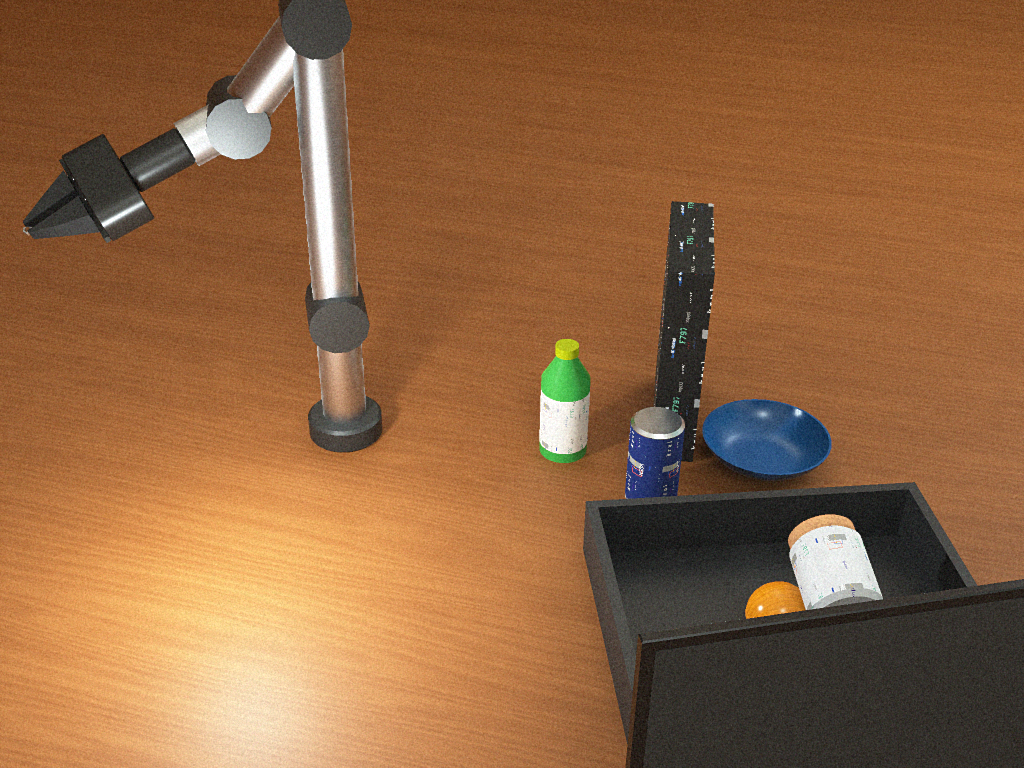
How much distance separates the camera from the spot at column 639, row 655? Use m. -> 0.74
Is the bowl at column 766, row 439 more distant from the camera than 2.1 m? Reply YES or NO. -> NO
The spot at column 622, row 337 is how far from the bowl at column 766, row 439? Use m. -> 0.32
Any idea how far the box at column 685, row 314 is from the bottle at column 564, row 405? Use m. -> 0.20
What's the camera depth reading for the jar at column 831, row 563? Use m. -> 1.26
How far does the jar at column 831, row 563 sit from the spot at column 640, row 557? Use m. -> 0.26
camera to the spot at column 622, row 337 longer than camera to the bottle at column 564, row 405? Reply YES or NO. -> YES
